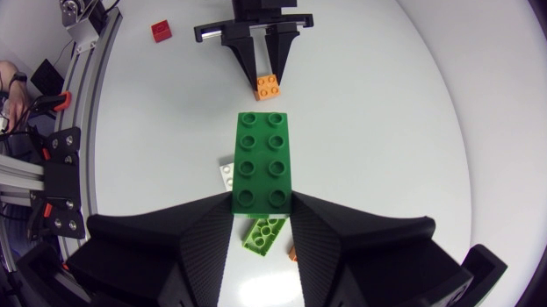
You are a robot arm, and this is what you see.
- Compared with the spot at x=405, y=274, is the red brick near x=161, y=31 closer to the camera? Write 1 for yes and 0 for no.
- 0
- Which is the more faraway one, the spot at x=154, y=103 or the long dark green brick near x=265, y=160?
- The spot at x=154, y=103.
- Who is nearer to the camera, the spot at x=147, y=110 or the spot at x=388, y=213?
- The spot at x=147, y=110.
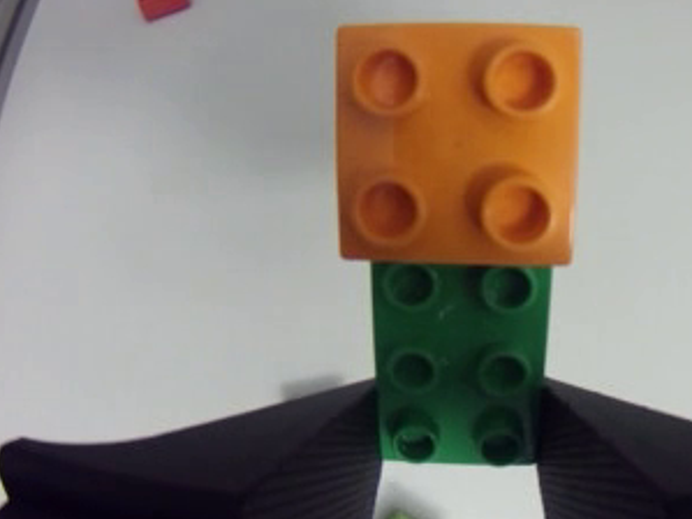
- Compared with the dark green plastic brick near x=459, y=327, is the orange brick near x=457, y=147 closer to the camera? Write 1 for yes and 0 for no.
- 1
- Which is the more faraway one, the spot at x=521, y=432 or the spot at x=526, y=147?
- The spot at x=521, y=432.
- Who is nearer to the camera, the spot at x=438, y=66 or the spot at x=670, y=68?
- The spot at x=438, y=66.
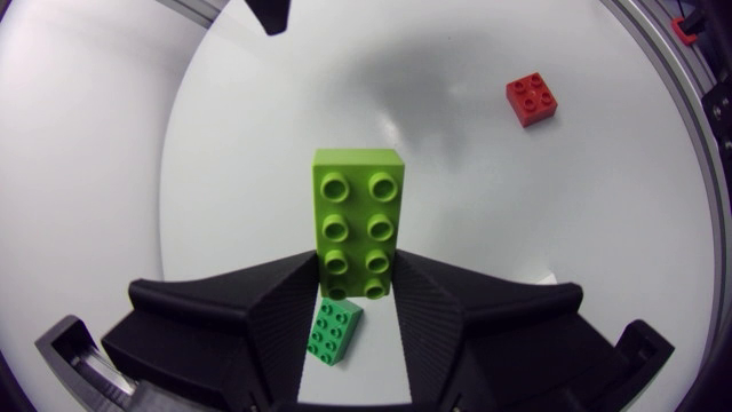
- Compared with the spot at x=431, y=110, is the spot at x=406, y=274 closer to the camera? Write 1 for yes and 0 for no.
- 1
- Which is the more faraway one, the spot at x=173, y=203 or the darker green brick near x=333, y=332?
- The spot at x=173, y=203.
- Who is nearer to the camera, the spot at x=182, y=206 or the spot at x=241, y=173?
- The spot at x=241, y=173.
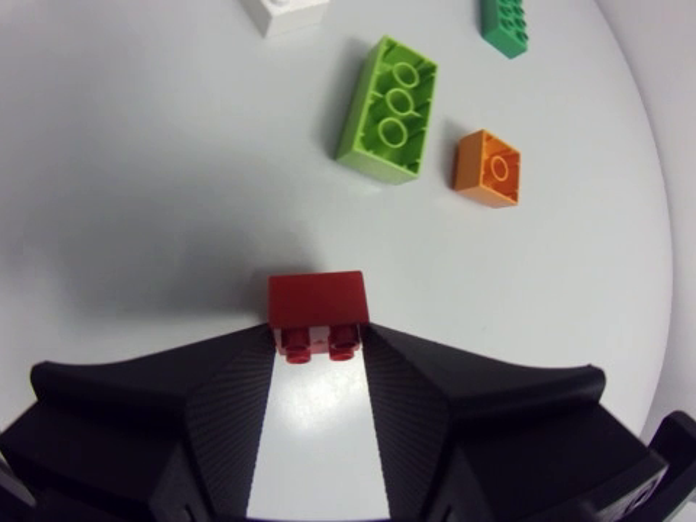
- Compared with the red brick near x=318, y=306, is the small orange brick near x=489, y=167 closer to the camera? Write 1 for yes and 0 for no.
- 0
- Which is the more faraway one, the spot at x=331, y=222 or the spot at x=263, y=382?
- The spot at x=331, y=222.
